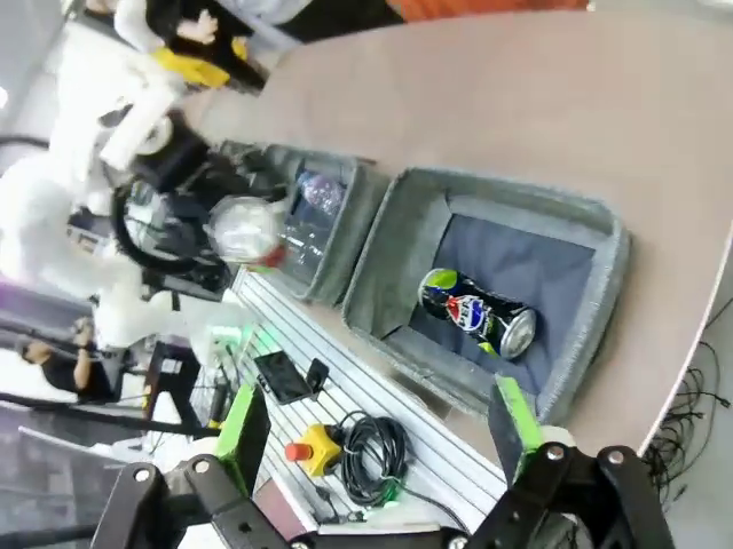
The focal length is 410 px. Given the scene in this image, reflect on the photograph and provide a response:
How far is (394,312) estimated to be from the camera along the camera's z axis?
0.55 metres

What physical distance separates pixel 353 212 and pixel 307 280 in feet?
0.60

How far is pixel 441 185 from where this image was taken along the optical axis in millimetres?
527

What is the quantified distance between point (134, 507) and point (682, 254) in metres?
0.44

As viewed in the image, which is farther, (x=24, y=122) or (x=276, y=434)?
(x=24, y=122)

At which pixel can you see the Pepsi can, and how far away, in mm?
[475, 312], 425 mm

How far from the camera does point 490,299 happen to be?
1.413 feet

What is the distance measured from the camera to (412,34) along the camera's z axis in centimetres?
70.1

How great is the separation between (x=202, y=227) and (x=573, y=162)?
0.41m

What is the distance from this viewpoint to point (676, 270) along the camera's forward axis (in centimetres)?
32.6

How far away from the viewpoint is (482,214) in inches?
19.47

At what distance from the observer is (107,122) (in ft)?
1.02

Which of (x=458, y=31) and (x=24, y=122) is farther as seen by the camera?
(x=24, y=122)

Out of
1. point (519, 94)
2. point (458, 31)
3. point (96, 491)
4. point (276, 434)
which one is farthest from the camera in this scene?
point (96, 491)

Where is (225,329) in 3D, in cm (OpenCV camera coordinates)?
(-39.1, 12.7, 109.8)

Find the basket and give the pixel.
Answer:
(601, 269)

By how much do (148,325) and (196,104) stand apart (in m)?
1.86

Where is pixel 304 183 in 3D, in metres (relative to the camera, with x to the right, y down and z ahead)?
(-0.115, -0.183, 0.739)

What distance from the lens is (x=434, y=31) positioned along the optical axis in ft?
2.17
